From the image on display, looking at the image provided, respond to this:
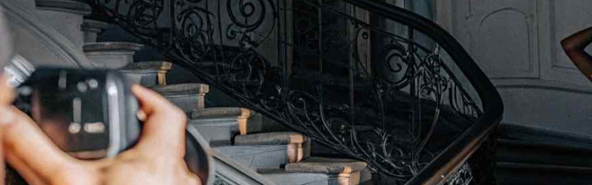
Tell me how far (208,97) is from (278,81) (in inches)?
132

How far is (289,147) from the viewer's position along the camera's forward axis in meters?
3.55

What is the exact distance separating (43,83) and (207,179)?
0.27 feet

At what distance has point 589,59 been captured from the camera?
3.07m

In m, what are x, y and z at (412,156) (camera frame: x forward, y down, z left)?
(3.72, 0.25, -0.45)

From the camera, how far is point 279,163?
3.75 meters

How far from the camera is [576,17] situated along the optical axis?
5235mm

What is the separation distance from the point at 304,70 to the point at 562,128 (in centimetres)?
150

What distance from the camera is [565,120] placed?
523 cm

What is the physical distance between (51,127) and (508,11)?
17.6ft

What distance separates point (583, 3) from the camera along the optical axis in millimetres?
5222

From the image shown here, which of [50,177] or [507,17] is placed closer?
[50,177]

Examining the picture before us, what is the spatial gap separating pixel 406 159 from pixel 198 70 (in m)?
3.23

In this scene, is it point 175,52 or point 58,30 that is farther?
point 175,52

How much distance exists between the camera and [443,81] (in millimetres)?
4535

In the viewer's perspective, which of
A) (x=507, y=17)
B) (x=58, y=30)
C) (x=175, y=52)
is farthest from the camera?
(x=507, y=17)

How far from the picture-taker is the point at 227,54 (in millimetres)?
2396

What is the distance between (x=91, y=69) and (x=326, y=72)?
5.42m

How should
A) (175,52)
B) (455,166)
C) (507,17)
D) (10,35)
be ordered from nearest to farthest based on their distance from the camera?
(10,35), (175,52), (455,166), (507,17)

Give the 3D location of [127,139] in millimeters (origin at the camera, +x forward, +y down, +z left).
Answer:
(318, 15, 55)

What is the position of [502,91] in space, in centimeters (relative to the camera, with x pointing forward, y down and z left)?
(546, 0, -119)

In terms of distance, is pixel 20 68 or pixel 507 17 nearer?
pixel 20 68

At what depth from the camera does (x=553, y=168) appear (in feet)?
14.8
